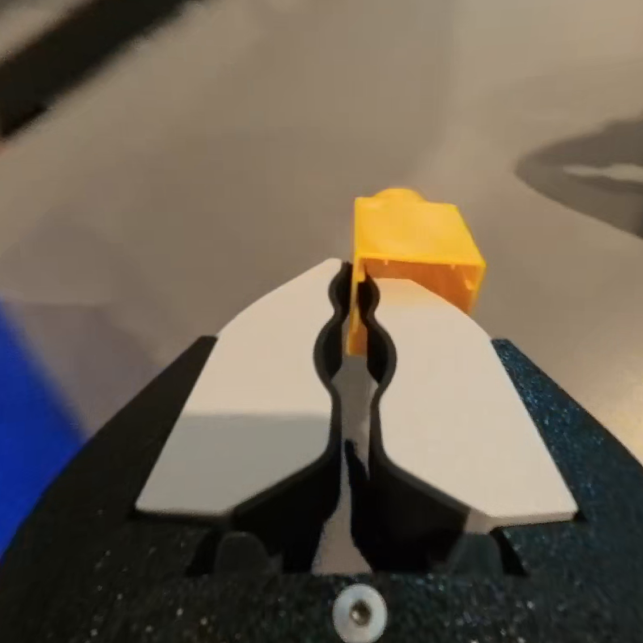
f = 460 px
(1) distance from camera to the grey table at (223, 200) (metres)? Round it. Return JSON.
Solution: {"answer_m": 0.31}
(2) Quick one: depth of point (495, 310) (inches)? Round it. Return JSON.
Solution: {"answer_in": 9}
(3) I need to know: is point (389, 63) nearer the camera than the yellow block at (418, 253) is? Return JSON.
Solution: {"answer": false}
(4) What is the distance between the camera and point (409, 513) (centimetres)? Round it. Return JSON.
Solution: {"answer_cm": 7}
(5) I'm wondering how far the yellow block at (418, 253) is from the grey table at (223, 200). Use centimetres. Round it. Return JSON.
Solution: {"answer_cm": 23}
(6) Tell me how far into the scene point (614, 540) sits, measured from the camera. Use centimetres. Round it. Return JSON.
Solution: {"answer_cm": 6}
